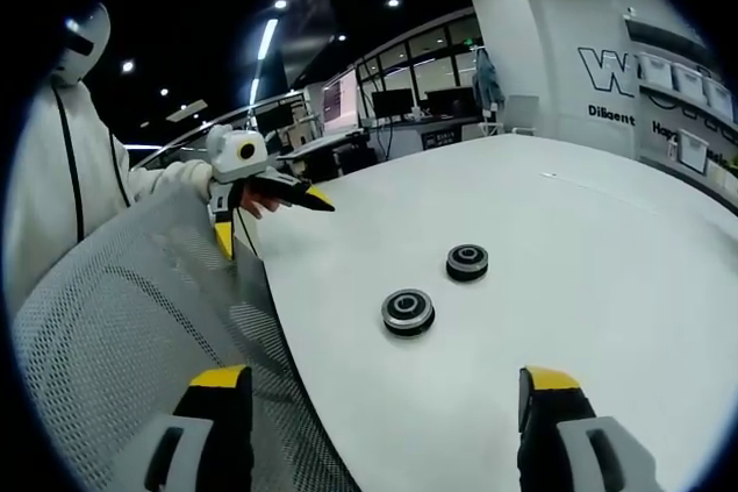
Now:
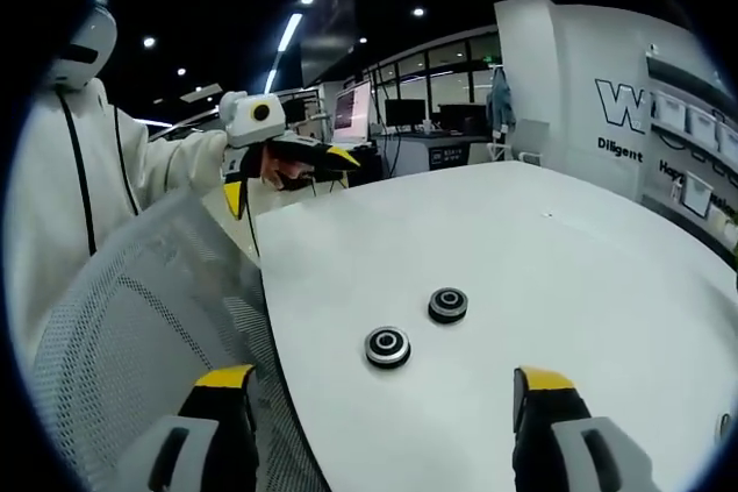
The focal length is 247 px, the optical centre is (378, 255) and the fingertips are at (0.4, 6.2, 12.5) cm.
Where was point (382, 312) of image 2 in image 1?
[397, 277]
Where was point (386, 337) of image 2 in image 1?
[405, 300]
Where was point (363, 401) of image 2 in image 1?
[385, 375]
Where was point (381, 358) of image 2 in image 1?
[401, 323]
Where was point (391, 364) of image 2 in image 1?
[412, 329]
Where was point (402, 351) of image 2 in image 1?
[425, 314]
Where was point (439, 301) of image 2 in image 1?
[457, 257]
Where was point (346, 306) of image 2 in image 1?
[357, 277]
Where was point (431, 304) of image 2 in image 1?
[449, 261]
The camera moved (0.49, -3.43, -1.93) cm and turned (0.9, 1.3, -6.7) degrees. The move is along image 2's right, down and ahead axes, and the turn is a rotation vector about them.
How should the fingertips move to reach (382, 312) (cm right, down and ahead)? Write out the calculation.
Match in image 1: (397, 277)
Lens distortion: small
Corrected for the turn = (397, 277) rotated by (-0.9, -1.3, 6.7) degrees = (388, 283)
Parallax in y = 283 - 312 = -29 px
Pixels from centre = 283 - 255 = 28 px
Depth = (focal length · move down - pixels from centre · move ahead) / parallax = (247 · (-3.43) - 28 · (-1.93)) / (-29) = (-847.21 - (-54.04)) / (-29) = -793.17 / (-29) = 27.4 cm
Right of the camera = (x - centre x) · depth / focal length = (382 - 378) · 27.4 / 247 = 0.4 cm
Down from the camera = (y - centre y) · depth / focal length = (312 - 255) · 27.4 / 247 = 6.3 cm
Offset = (right, down, depth) - fingertips = (0.4, 6.3, 27.4) - (0.4, 6.2, 12.5) = (0.0, 0.1, 14.9) cm
Would closing now pinch that exact spot? no
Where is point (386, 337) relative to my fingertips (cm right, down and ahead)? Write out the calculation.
Match in image 1: (405, 300)
Lens distortion: too large to triangulate
Estimated depth ≈ 22.1 cm
Right of the camera ≈ 0.7 cm
Down from the camera ≈ 7.7 cm
Offset = (right, down, depth) - fingertips = (0.7, 7.7, 22.1) - (0.4, 6.2, 12.5) = (0.3, 1.5, 9.6) cm
Would closing now pinch that exact spot? no
